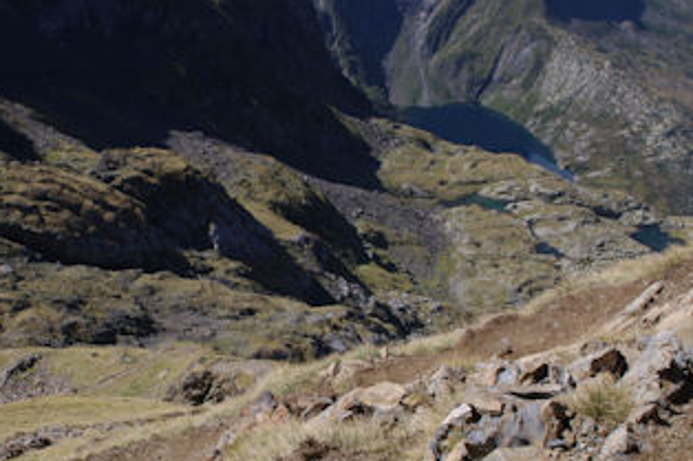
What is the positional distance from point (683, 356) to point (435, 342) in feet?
28.8

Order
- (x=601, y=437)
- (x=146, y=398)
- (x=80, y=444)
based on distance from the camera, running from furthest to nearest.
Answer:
1. (x=146, y=398)
2. (x=80, y=444)
3. (x=601, y=437)

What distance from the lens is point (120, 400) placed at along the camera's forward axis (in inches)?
1370

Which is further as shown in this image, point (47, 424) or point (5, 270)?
point (5, 270)

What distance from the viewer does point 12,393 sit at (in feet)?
129

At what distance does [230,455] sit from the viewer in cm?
1098

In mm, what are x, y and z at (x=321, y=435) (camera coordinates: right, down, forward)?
(-409, 3198, 10564)

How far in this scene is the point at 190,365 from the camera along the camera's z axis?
129 feet

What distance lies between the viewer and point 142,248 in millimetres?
73112

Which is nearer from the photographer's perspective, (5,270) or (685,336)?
(685,336)

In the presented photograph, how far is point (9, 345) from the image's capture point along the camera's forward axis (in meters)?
46.5

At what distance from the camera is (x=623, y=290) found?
17.4 metres

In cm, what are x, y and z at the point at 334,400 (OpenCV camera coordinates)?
(-27, 349, 1398)

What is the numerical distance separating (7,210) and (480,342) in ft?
199

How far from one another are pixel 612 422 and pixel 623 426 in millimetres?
593

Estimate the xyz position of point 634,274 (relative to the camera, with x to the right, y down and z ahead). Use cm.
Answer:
(685, 112, 1760)

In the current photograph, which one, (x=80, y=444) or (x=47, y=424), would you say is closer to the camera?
(x=80, y=444)

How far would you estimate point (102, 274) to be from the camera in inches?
2461

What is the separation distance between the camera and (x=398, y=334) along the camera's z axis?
252 feet

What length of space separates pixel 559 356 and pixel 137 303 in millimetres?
52989

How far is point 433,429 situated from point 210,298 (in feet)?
183

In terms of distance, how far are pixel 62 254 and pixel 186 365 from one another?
3081cm

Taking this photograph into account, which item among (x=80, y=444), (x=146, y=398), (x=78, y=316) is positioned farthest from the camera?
(x=78, y=316)
